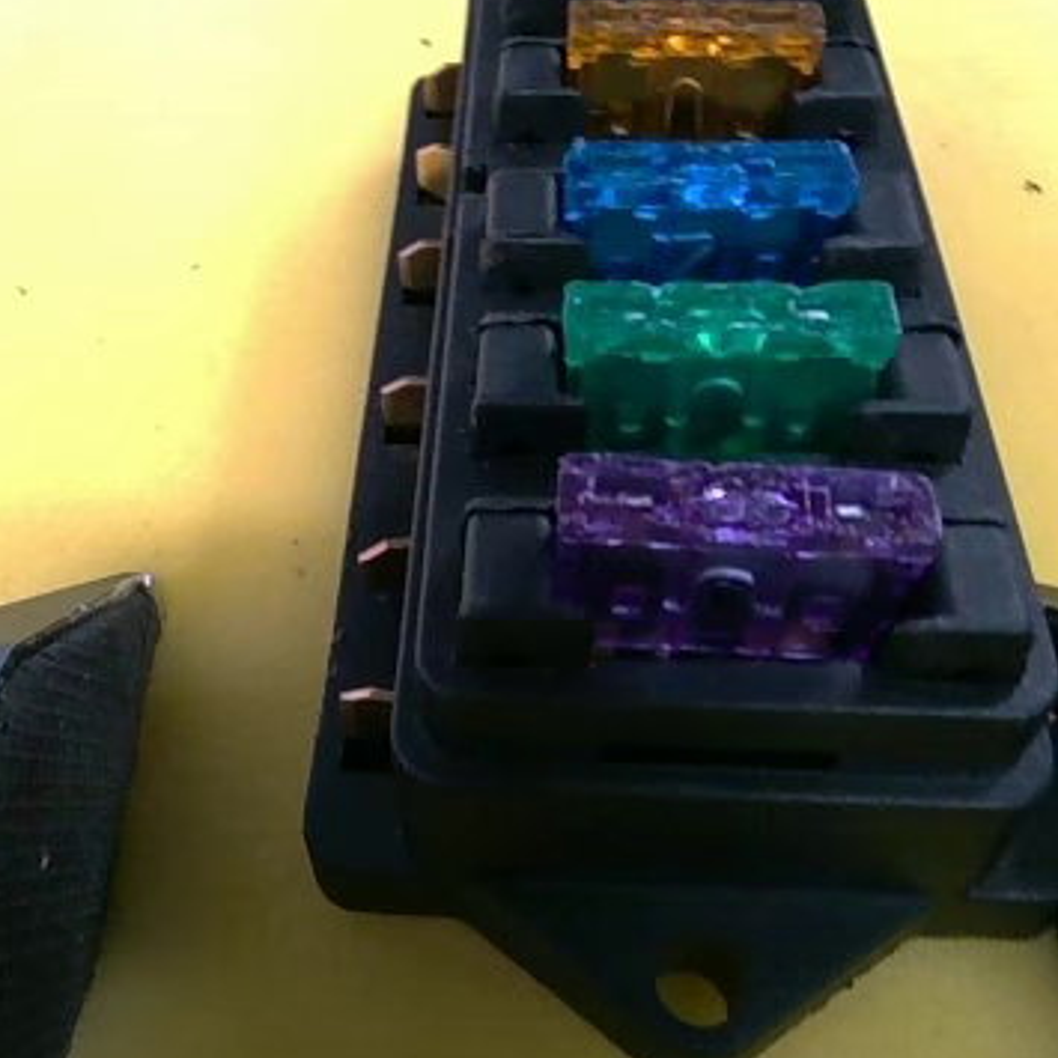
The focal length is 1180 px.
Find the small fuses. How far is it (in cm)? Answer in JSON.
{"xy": [710, 257], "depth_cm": 9.7}
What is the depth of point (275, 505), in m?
0.12
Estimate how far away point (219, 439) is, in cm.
12.0
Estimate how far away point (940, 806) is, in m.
0.07
